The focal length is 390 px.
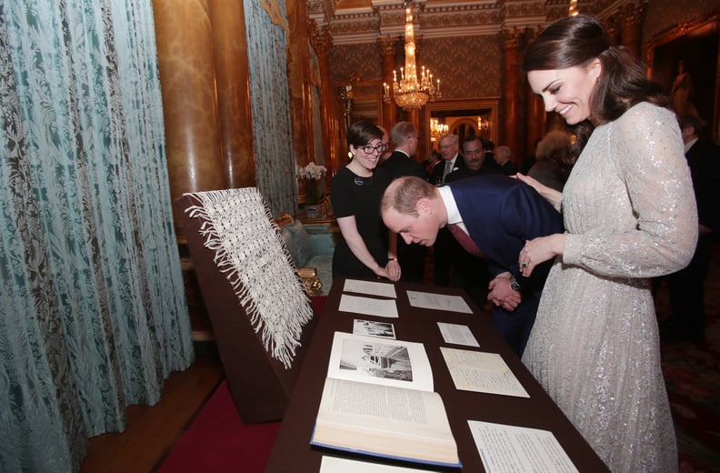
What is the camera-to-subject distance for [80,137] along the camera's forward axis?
181 cm

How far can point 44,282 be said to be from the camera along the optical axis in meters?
1.53

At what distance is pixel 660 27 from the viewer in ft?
23.8

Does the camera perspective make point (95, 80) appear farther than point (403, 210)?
Yes

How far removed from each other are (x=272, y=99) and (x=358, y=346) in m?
4.27

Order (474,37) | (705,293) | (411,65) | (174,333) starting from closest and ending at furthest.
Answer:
(174,333) < (705,293) < (411,65) < (474,37)

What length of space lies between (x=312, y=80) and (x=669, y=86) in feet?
20.8

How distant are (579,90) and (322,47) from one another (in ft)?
29.6

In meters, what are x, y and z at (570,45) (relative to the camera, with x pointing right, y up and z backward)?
(0.55, 0.50, -1.03)

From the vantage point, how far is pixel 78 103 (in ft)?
6.10

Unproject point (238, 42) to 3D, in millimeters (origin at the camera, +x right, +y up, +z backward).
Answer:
(-976, 1561, -3143)

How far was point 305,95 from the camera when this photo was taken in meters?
6.25

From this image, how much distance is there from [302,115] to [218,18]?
2.81 m

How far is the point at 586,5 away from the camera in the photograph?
8.92 metres

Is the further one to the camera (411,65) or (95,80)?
(411,65)

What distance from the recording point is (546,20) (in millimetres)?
9008

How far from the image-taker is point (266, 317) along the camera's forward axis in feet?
3.77

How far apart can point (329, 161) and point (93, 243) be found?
712cm

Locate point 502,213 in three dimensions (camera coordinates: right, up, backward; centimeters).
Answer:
(52, 9, -144)

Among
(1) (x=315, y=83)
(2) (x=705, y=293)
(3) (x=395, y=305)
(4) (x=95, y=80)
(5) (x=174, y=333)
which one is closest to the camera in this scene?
(3) (x=395, y=305)

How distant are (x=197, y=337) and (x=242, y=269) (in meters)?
1.90

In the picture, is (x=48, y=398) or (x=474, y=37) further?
(x=474, y=37)

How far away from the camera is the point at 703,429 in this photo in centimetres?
214
